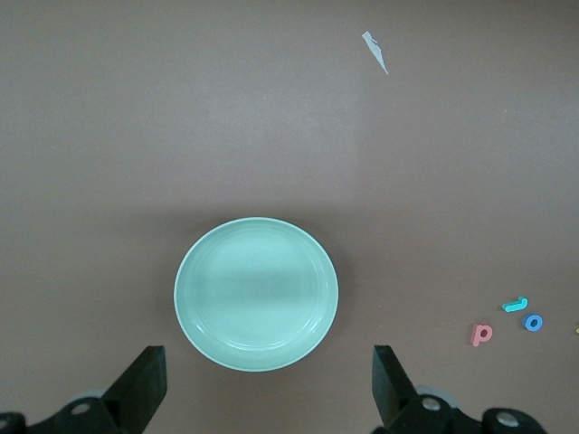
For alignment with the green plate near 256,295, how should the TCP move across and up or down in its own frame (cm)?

left by 3.6 cm / down by 5.7 cm

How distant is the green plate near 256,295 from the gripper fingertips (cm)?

28.5 cm

